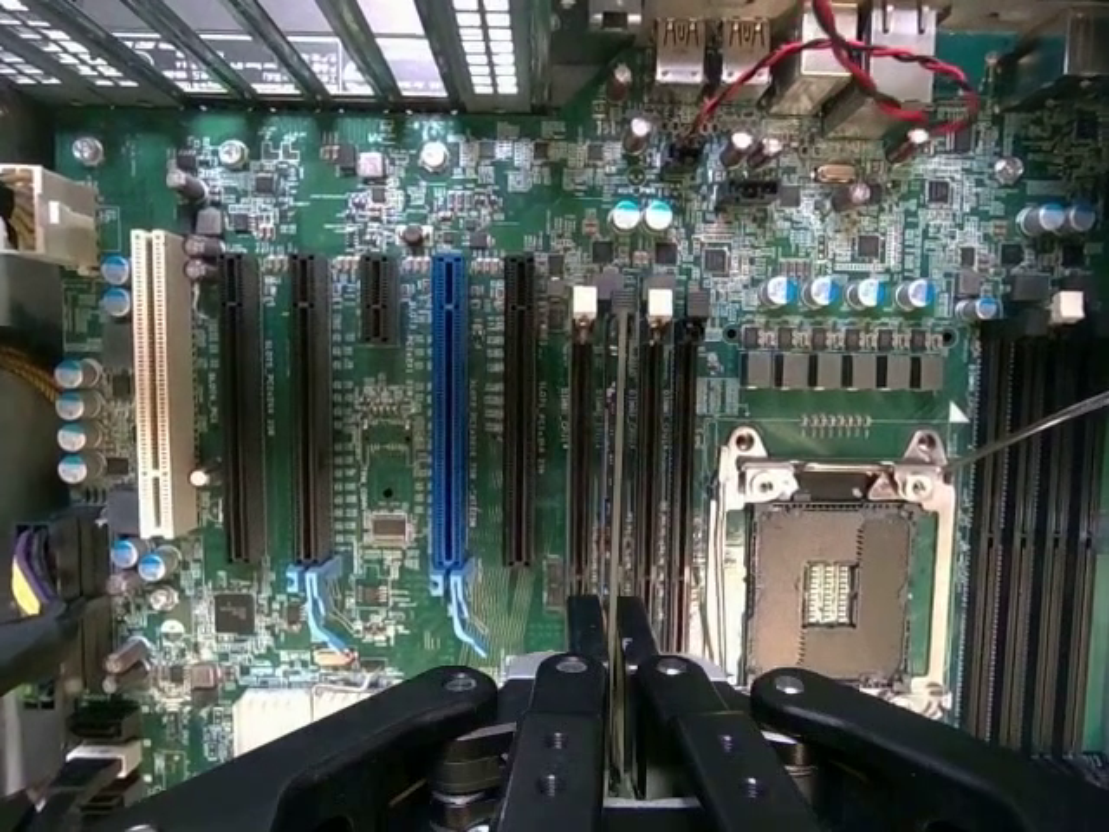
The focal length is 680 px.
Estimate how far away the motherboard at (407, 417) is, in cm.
20.2
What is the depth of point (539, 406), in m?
0.20
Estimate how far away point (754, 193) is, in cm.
19.4
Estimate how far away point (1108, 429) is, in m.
0.20
